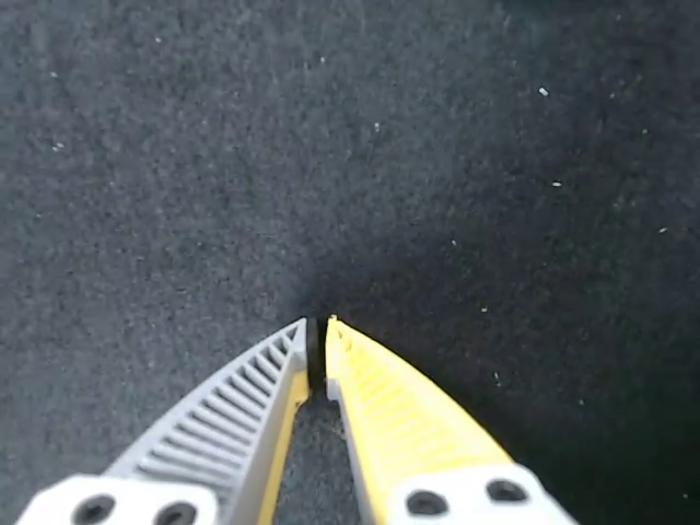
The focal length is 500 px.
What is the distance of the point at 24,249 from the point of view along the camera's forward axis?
13.3 cm

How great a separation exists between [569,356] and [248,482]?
85mm

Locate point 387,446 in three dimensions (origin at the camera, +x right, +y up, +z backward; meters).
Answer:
(0.009, -0.034, -0.088)

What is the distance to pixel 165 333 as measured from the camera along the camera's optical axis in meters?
0.133

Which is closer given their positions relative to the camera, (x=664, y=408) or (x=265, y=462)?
(x=265, y=462)

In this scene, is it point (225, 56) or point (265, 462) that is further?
point (225, 56)

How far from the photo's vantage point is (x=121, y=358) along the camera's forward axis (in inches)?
5.30

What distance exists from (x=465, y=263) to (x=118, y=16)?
10.7 cm

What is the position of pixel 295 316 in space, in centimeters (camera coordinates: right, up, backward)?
(-1.1, -1.6, -13.0)

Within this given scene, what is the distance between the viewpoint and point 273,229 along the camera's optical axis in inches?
5.05

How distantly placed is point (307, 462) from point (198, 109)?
0.096 meters

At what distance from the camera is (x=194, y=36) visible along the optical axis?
0.125m

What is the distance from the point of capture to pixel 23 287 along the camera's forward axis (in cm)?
13.4

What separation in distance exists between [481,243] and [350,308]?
0.037 meters

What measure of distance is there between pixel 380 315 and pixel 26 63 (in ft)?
0.368

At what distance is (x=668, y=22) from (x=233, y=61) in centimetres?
10.4

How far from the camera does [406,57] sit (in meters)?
0.121

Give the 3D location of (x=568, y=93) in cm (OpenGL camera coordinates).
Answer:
(5.5, 3.9, -12.0)

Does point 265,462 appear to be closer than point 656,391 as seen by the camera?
Yes

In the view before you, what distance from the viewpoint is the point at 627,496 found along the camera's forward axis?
0.127m

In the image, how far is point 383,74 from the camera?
122mm
